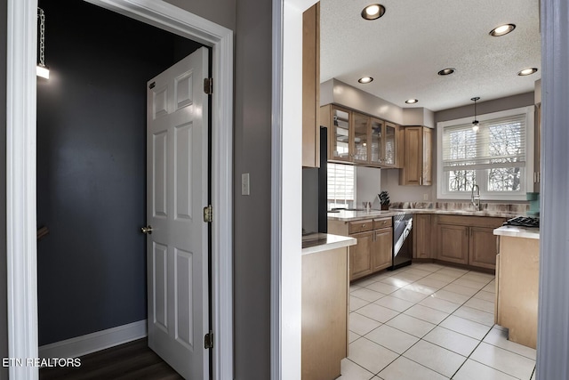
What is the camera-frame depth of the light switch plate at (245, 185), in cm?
152.9
